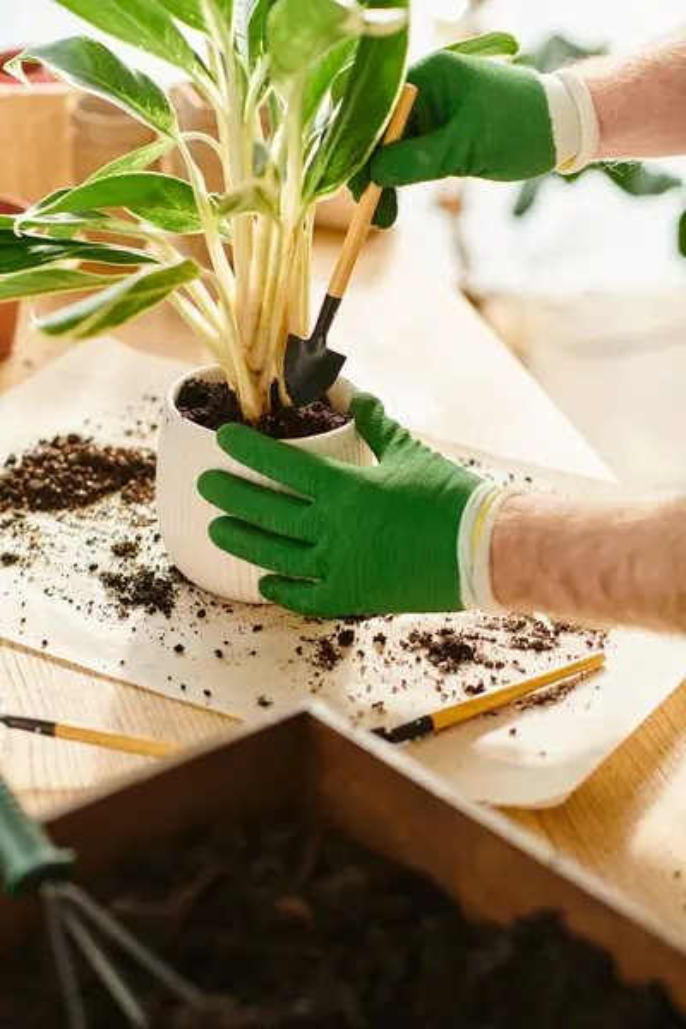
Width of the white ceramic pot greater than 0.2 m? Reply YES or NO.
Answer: NO.
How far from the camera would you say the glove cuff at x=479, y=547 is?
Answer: 1.18 m.
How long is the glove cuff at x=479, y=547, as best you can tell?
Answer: 0.08 m.
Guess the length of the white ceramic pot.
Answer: 0.17 m.
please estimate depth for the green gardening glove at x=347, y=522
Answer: 1.20 m.
